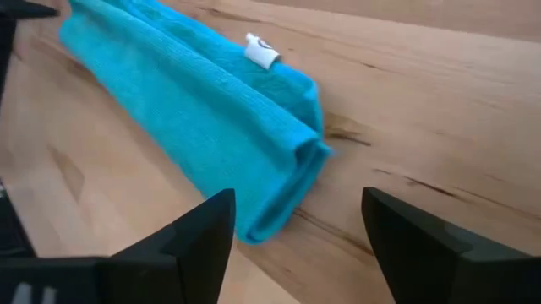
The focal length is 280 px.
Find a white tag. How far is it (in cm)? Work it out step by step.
Pixel: (261, 51)
Endpoints: (253, 62), (266, 43)
Size in pixels = sqrt((266 - 253)^2 + (62 - 43)^2) = 23 px
Actual size ≈ 1.2 cm
Distance from the camera = focal length * actual size / size in pixels = 280 * 1.2 / 23 = 14.6 cm
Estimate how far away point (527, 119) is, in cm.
9.0
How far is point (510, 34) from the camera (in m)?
0.093
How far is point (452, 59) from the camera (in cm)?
10.2
